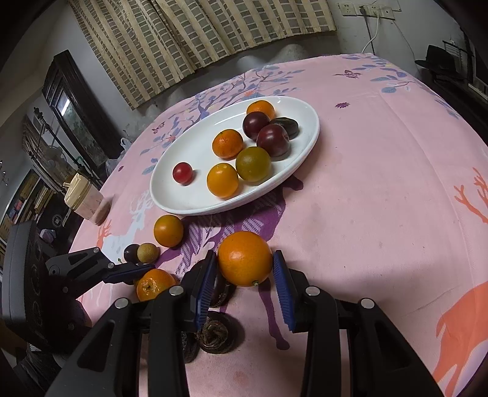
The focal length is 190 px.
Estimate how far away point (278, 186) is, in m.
0.200
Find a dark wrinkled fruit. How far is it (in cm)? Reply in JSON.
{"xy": [290, 126], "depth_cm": 22.1}
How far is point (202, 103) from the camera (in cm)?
51.0
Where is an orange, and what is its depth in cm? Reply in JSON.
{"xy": [244, 256], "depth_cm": 11.3}
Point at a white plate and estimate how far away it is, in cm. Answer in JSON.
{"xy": [192, 148], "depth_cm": 32.2}
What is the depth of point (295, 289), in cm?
8.2
